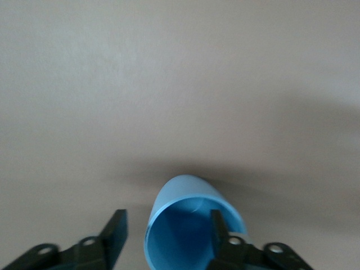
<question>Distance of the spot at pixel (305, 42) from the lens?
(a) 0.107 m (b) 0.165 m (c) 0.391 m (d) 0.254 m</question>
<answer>d</answer>
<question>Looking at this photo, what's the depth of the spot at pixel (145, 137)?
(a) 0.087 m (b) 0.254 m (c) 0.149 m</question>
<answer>b</answer>
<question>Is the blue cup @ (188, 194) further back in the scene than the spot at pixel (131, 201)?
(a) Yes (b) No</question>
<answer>b</answer>
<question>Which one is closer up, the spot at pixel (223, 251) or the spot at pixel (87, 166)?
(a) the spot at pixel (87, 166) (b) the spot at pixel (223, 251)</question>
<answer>b</answer>
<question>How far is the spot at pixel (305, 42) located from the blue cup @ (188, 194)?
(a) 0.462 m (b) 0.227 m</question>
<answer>b</answer>
